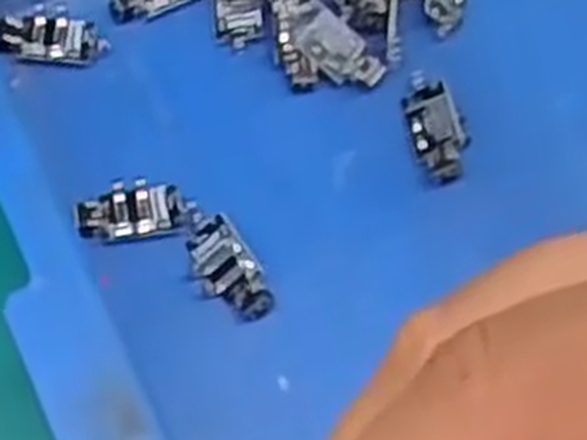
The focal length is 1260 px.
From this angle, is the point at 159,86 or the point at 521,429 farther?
the point at 159,86

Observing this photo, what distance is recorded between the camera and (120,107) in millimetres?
291

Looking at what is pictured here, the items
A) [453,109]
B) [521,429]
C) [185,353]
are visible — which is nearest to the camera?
[521,429]

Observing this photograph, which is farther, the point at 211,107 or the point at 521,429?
the point at 211,107

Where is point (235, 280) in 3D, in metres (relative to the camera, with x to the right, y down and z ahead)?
(-0.013, 0.013, 0.270)

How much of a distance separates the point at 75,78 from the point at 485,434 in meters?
0.181

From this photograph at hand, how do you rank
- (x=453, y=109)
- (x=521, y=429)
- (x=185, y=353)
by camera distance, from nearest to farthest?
1. (x=521, y=429)
2. (x=185, y=353)
3. (x=453, y=109)

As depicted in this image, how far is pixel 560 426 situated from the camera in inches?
5.15

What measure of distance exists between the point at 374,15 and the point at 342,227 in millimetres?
52

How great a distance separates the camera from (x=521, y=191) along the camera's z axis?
28.1 cm

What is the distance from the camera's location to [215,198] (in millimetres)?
284

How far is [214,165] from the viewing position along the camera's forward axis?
28.8 cm

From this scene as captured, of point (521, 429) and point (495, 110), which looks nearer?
point (521, 429)

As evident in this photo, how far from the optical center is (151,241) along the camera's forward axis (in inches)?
10.80

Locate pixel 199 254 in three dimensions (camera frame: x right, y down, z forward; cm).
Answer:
(-2.0, 0.8, 27.4)

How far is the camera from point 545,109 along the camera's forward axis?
29.5 cm

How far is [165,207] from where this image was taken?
27.7cm

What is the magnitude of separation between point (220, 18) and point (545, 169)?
8.2 cm

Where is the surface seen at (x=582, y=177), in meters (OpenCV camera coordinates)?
(0.063, -0.009, 0.284)

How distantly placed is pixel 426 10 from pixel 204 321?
0.306ft

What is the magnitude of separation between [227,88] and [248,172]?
22 millimetres

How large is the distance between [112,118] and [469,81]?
82 mm

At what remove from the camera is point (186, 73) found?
29.5cm
